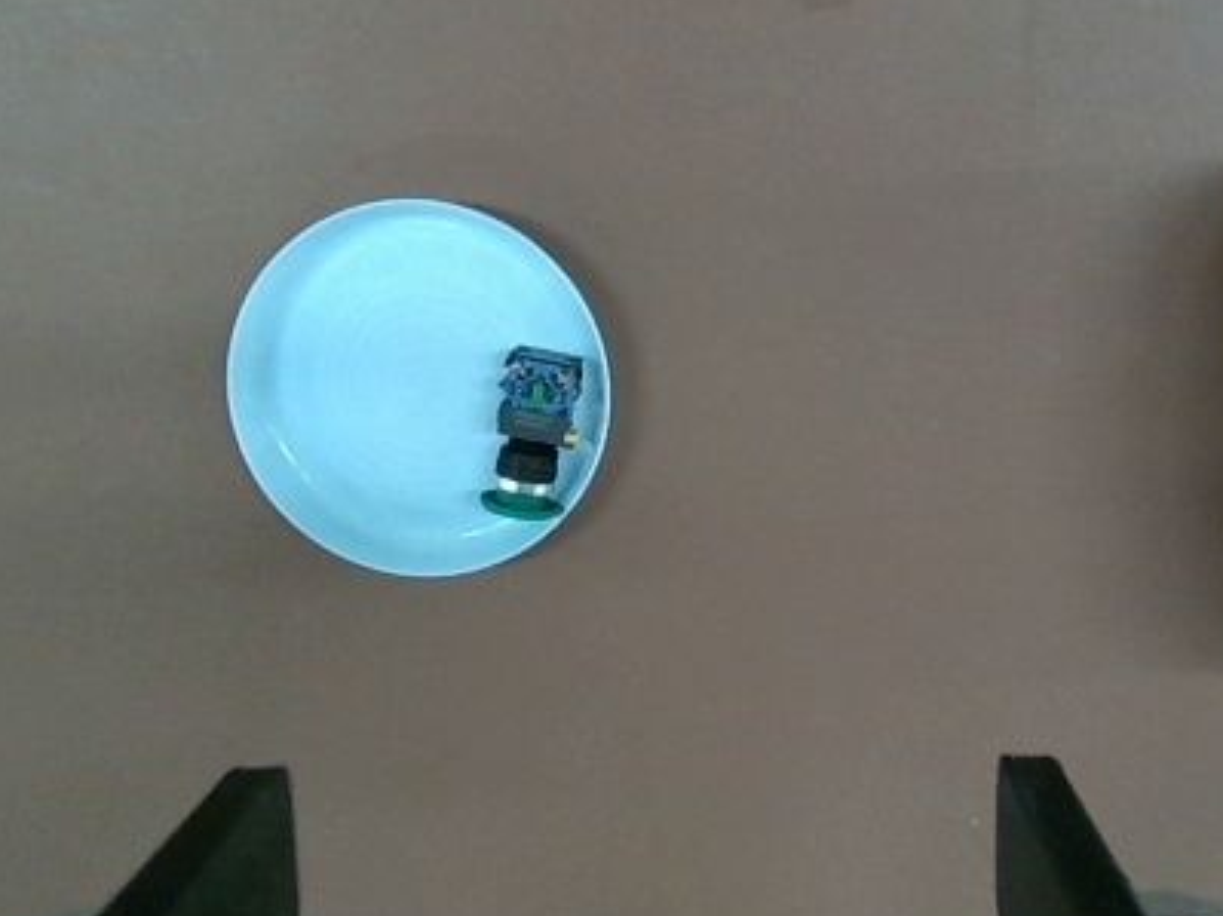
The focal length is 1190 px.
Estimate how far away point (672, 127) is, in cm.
56.0
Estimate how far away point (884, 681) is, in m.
0.60
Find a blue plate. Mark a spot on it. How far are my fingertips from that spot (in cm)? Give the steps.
Where the fingertips would meet: at (652, 780), depth ≈ 16.4 cm
Blue plate: at (381, 326), depth ≈ 57.6 cm
Forward = object depth - fingertip depth = 57.6 - 16.4 = 41.2 cm
Right of the fingertips ≈ -15.7 cm
Down from the fingertips ≈ -6.5 cm
Total distance = √(forward² + right² + down²) = √(41.2² + (-15.7)² + (-6.5)²) = 44.6 cm
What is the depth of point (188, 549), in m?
0.60
